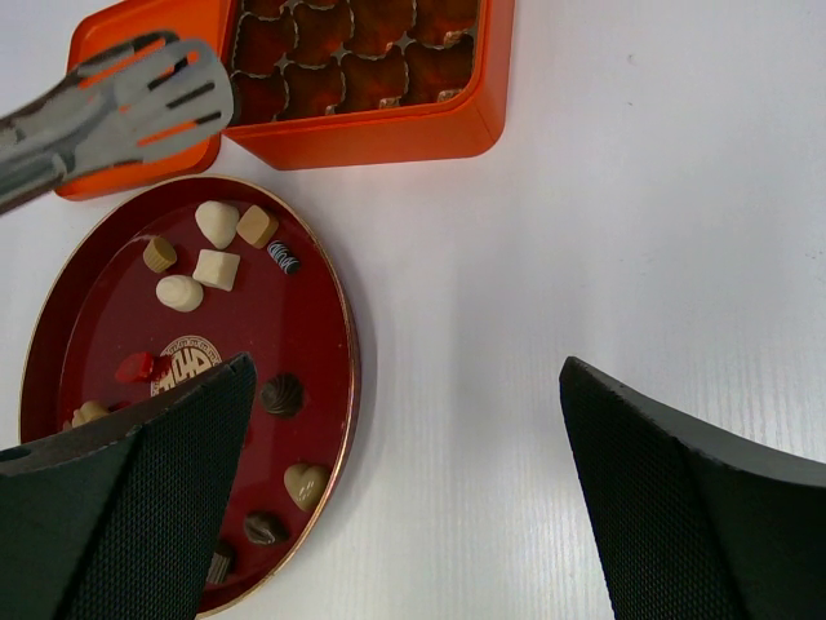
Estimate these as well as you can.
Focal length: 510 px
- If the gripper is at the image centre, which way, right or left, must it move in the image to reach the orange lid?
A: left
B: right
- A
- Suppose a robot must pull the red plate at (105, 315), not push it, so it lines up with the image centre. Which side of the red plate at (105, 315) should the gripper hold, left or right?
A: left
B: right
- B
